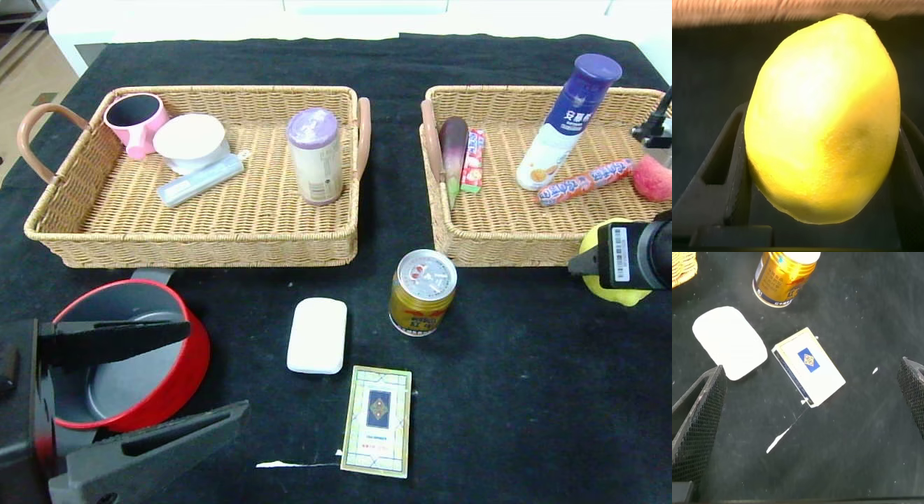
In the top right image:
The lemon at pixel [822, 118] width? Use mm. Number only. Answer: 62
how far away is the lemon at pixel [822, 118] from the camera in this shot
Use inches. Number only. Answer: 3.1
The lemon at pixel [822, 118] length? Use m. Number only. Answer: 0.087
